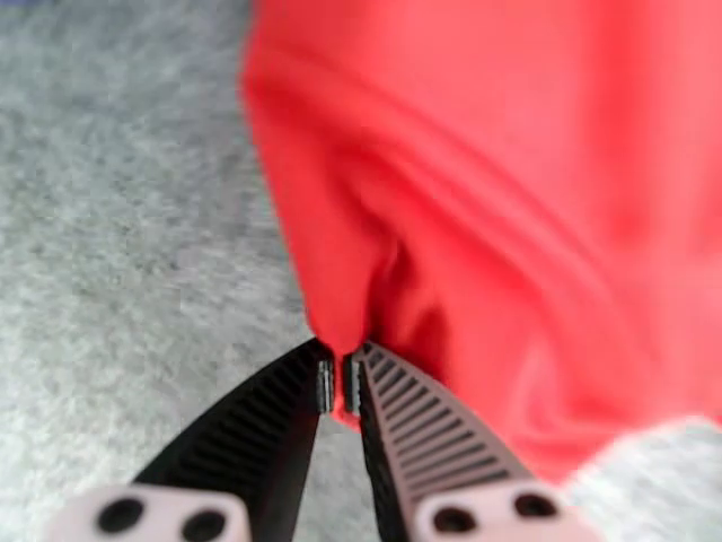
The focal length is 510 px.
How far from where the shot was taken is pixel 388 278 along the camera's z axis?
127mm

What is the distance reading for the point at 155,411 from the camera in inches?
5.85

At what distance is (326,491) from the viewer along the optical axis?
0.166m

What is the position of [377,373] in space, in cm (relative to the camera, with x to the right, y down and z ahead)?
(0.5, 2.3, 11.2)

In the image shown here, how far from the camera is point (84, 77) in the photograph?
10.3 cm

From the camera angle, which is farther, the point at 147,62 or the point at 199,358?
the point at 199,358

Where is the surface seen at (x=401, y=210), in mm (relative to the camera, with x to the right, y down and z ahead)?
(11, -13, 119)

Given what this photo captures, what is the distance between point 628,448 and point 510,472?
0.099m

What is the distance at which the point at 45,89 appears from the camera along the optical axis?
0.105 m

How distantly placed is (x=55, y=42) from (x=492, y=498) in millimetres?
113

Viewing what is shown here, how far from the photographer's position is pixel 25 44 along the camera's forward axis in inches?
3.94

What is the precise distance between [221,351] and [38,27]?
0.274 ft

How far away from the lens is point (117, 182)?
114 mm

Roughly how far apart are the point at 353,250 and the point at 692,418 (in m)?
0.114

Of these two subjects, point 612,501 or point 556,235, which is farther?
point 612,501

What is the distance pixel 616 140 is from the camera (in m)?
0.116

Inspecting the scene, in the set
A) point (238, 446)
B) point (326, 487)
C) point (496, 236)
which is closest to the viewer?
point (238, 446)

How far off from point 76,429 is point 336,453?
77 mm

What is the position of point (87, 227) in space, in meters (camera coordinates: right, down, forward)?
(-0.062, -0.009, 0.120)

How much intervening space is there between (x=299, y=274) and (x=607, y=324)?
8.0cm

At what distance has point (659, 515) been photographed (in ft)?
0.563

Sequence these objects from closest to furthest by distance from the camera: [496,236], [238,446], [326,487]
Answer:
1. [238,446]
2. [496,236]
3. [326,487]

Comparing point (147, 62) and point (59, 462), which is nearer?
point (147, 62)
